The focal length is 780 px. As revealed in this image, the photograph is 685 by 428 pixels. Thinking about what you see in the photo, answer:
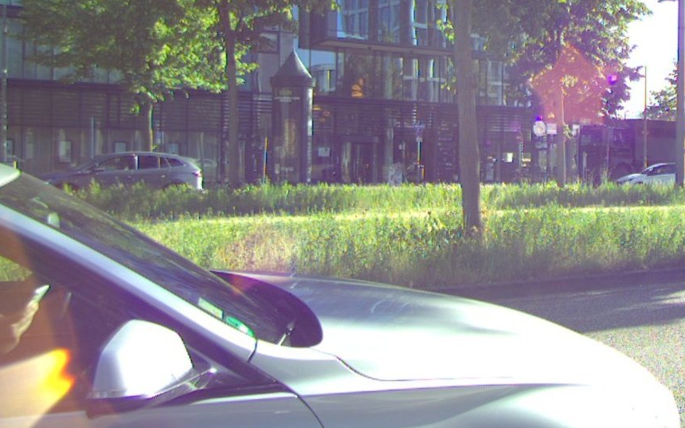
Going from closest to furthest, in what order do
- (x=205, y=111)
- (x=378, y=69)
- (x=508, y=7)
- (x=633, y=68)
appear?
(x=508, y=7), (x=633, y=68), (x=205, y=111), (x=378, y=69)

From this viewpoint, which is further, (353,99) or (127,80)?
(353,99)

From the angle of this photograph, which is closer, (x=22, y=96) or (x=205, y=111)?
(x=22, y=96)

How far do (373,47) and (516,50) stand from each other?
2927cm

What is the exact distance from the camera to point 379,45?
4850 centimetres

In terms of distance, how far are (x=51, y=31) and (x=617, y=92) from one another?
25.1 metres

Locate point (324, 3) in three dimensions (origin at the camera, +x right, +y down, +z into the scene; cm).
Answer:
(-45, -548, 2119)

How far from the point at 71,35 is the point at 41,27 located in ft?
7.14

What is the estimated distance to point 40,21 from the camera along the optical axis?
91.6ft

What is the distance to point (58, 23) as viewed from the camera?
28556mm

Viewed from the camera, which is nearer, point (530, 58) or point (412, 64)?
point (530, 58)

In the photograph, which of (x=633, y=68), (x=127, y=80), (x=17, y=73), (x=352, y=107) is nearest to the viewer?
(x=127, y=80)

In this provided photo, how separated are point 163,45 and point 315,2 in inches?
320

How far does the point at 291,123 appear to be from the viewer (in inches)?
1172

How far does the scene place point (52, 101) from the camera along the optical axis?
4183 centimetres

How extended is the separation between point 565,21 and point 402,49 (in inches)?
1149

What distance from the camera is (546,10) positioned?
21178mm

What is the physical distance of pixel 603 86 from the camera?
3524cm

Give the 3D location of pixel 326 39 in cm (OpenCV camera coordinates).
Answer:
(-92, -996, 4652)

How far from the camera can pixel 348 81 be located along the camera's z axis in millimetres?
58095

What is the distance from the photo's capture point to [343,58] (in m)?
57.0

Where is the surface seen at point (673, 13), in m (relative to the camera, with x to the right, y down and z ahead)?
(11.22, -6.53, 25.00)

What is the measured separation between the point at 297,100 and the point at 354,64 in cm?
2429
